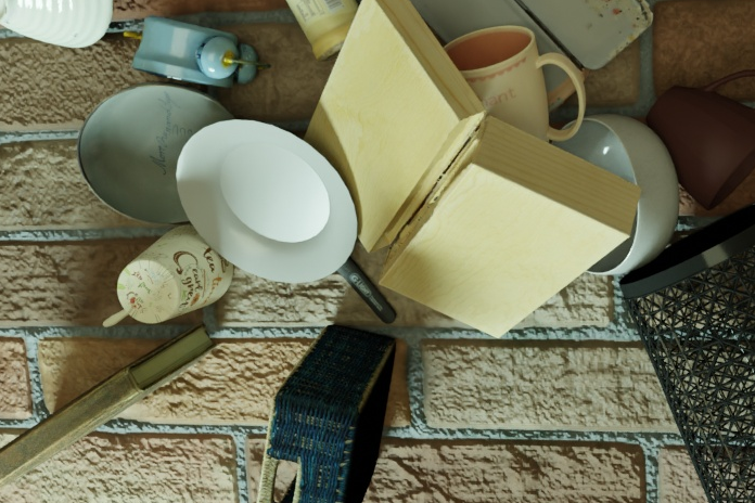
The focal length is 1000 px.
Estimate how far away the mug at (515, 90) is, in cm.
80.2
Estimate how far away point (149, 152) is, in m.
0.878
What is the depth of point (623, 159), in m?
0.793
